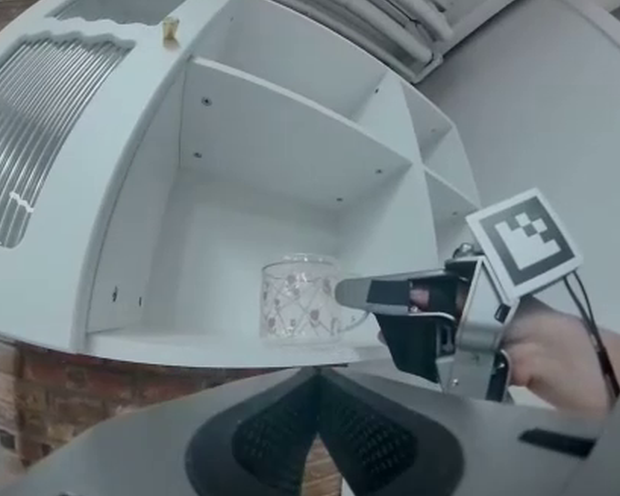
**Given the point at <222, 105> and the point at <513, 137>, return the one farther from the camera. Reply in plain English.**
When the point at <222, 105> and the point at <513, 137> are compared by camera distance, the farther is the point at <513, 137>.

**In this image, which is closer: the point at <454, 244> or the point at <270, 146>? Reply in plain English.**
Between the point at <454, 244> and the point at <270, 146>, the one more in the foreground is the point at <270, 146>.

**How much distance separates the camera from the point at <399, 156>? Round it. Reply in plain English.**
The estimated depth of the point at <399, 156> from the camera is 15 in.

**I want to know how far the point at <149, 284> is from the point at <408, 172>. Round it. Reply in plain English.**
The straight-line distance between the point at <149, 284> and the point at <408, 172> is 20 in.

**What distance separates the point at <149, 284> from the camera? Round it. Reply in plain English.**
The point at <149, 284> sits 13 in from the camera.

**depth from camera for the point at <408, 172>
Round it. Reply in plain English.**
The camera sees the point at <408, 172> at a depth of 16 in.

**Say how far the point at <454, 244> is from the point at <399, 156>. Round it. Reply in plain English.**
The point at <454, 244> and the point at <399, 156> sit about 13 in from each other.

